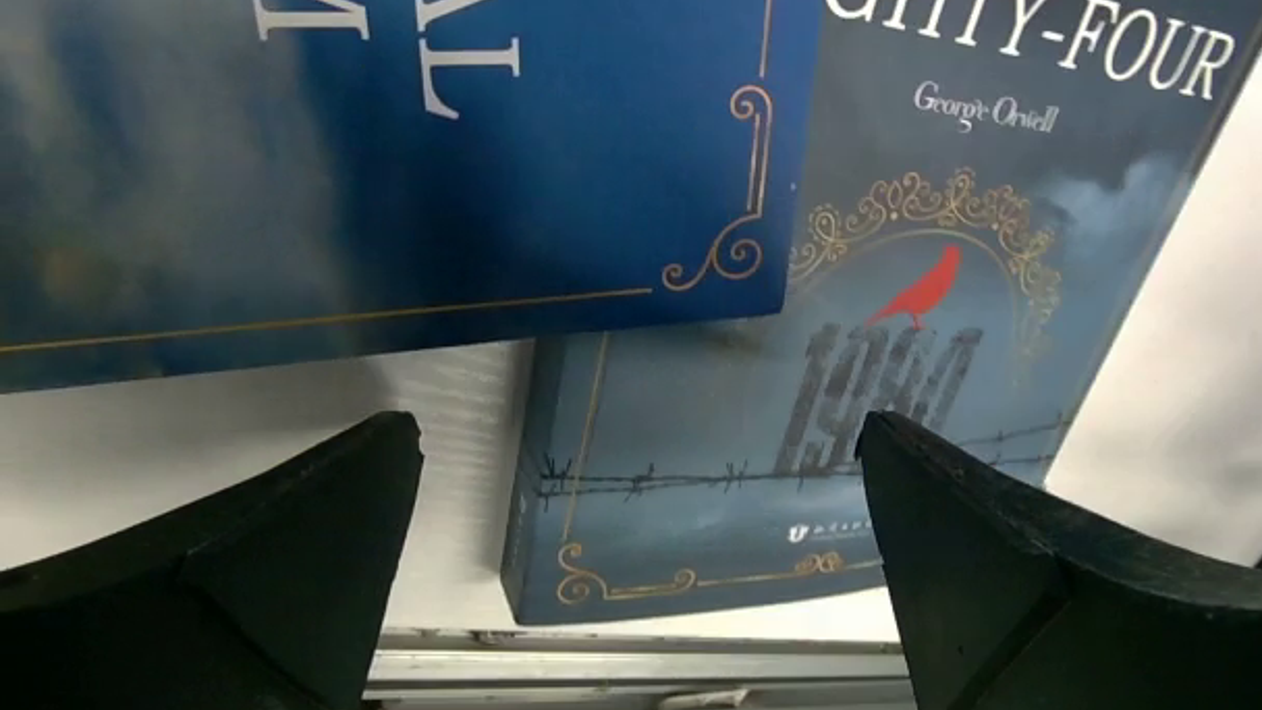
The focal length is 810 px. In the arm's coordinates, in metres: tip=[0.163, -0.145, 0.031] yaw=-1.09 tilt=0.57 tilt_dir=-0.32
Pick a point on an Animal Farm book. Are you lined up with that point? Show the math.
Animal Farm book: at (416, 42)
Where the gripper would land: (638, 429)
Offset right in the picture ≈ -0.029 m
Offset up in the picture ≈ 0.070 m
Picture right, in the arm's axes = (cos(yaw), sin(yaw)) = (cos(-1.09), sin(-1.09)) = (0.462, -0.887)
Picture up, in the arm's axes = (-sin(yaw), cos(yaw)) = (0.887, 0.462)
Move = offset right × picture right + offset up × picture up = -0.029 × (0.462, -0.887) + 0.070 × (0.887, 0.462) = (0.049, 0.058) m
Goal = tip + move = (0.163, -0.145) + (0.049, 0.058) = (0.212, -0.087) m
Distance to move = √(0.049² + 0.058²) = 0.076 m
Lined up (within 0.02 m)? 0.076 ≥ 0.02, so no
